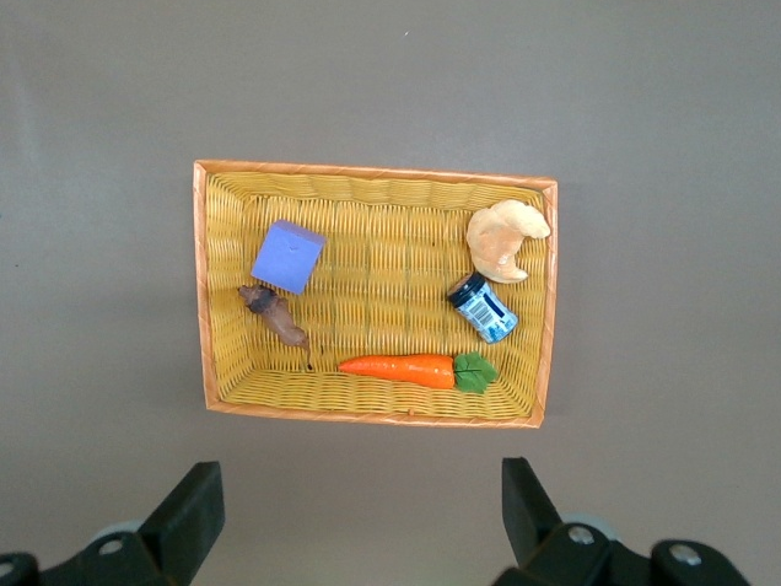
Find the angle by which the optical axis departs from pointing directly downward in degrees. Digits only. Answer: 8
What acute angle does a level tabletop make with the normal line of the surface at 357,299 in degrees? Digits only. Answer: 89
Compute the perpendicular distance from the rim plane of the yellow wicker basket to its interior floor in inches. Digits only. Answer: 2.5
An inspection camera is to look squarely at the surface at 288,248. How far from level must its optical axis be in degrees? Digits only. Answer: 86
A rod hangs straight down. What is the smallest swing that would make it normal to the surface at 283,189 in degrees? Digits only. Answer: 65
